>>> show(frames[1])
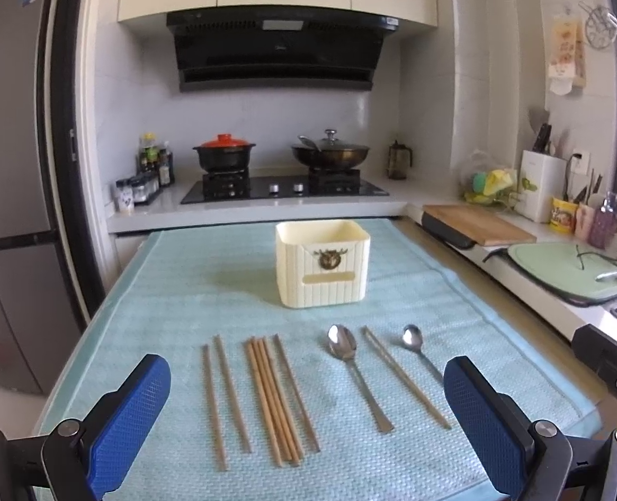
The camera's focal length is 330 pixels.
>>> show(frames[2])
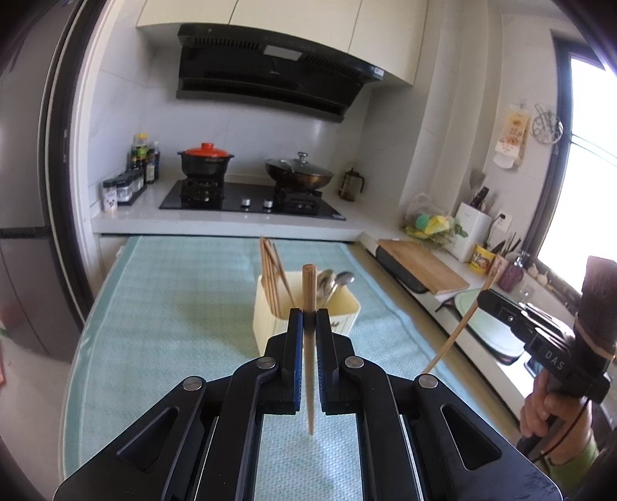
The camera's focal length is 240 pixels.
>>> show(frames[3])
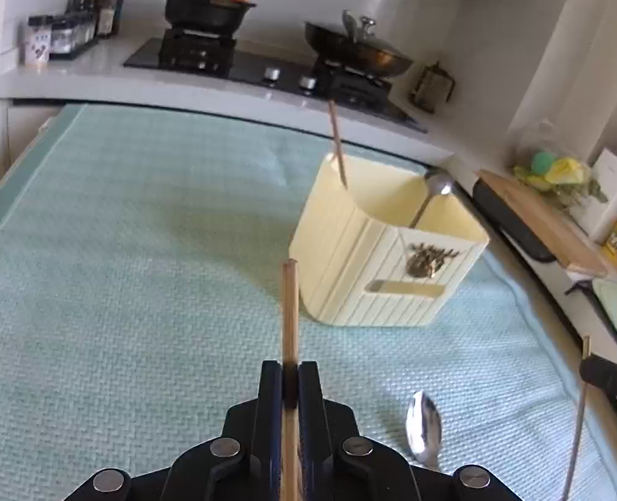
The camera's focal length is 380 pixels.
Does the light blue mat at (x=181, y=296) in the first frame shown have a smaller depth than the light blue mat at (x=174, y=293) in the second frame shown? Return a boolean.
False
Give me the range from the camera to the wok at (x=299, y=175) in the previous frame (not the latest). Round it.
36 inches.
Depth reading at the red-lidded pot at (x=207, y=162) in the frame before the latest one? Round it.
32 inches.
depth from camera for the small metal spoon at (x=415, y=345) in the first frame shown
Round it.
19 inches.
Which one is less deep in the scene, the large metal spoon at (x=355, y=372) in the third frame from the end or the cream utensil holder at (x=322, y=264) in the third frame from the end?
The large metal spoon.
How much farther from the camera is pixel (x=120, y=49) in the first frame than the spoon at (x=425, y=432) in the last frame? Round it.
25 inches.
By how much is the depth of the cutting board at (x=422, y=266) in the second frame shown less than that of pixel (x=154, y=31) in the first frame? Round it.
14 inches.
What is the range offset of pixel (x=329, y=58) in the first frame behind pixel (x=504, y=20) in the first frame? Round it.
15 inches.
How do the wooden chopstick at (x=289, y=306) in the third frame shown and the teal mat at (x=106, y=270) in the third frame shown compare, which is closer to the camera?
The wooden chopstick.
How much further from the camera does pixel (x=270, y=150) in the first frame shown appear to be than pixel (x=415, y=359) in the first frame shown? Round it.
41 inches.
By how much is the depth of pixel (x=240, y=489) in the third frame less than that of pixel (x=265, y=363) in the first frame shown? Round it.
15 inches.
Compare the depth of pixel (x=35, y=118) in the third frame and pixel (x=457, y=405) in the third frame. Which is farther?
Pixel (x=35, y=118) in the third frame.
